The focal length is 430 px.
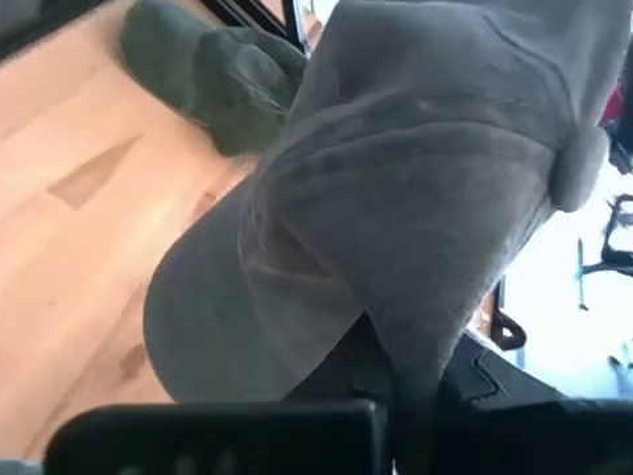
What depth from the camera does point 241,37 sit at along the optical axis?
53.5 cm

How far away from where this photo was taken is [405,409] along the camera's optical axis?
0.236 ft

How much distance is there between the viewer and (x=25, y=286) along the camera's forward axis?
1.226 feet

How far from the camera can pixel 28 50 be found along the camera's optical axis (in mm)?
448

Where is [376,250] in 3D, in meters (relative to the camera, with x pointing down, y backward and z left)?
(0.003, -0.093, -0.013)

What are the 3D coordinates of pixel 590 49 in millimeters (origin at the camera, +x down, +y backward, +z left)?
(-45, -95, -65)

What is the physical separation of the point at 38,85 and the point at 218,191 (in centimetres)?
19.6

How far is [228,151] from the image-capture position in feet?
1.756

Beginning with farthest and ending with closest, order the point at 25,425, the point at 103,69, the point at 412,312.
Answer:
the point at 103,69 > the point at 25,425 > the point at 412,312

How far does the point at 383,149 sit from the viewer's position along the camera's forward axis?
0.096m

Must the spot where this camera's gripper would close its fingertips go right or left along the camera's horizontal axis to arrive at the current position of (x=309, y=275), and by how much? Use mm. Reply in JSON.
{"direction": "left", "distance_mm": 23}

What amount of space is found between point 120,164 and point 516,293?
2.567m

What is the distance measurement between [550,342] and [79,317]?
9.250 ft

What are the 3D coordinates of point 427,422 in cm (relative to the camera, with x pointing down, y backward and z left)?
(3.3, -7.3, -2.0)

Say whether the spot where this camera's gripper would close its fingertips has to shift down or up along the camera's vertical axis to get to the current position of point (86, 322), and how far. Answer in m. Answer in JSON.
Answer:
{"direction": "down", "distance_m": 0.055}

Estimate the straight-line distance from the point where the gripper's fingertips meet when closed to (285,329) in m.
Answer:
0.033

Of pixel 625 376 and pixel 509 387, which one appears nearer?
pixel 509 387

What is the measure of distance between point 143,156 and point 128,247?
0.351ft

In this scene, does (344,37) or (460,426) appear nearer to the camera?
(460,426)

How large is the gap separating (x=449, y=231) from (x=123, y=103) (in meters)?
0.487

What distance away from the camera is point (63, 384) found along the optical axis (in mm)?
362

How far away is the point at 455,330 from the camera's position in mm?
82

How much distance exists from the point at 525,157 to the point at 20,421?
0.396 metres

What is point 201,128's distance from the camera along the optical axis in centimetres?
53.2

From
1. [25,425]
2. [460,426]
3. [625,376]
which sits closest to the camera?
[460,426]

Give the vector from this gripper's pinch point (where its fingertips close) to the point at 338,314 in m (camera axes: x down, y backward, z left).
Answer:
(0.000, 0.003, 0.016)

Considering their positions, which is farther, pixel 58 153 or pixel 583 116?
pixel 58 153
